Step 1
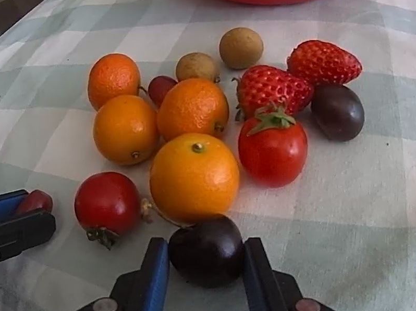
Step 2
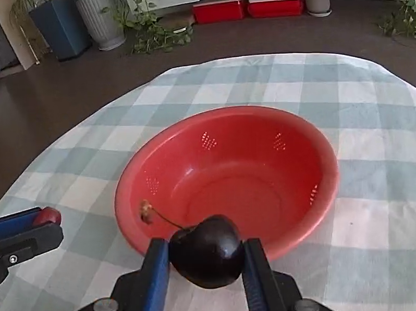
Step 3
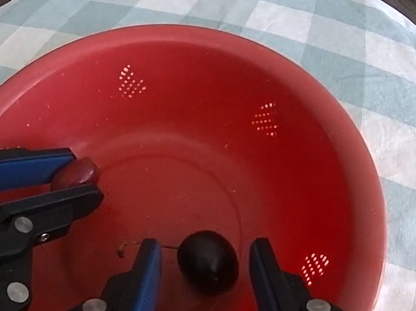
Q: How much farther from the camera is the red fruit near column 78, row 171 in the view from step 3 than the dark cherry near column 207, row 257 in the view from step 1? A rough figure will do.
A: 4 cm
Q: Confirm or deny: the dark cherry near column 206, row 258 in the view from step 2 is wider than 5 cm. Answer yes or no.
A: no
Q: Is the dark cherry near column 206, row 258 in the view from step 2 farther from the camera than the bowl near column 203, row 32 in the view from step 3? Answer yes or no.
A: no
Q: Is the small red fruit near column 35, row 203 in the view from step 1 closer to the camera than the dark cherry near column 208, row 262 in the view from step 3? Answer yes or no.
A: no
